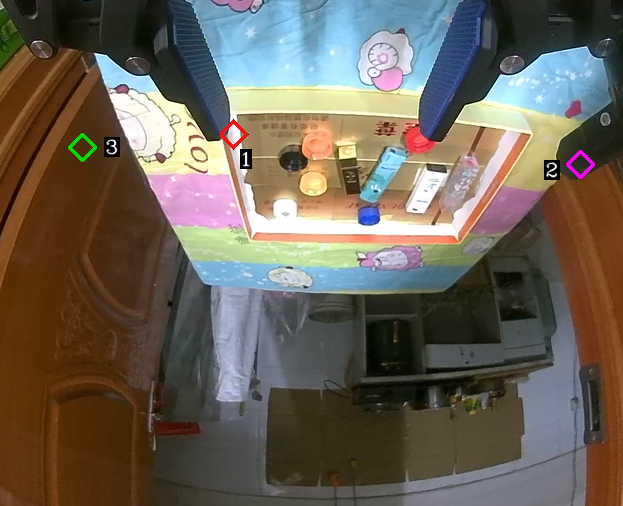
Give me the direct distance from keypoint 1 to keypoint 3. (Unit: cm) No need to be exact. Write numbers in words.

Forty-seven centimetres

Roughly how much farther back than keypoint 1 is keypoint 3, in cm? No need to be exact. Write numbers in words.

Twenty-five centimetres

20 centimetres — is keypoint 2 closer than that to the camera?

Yes

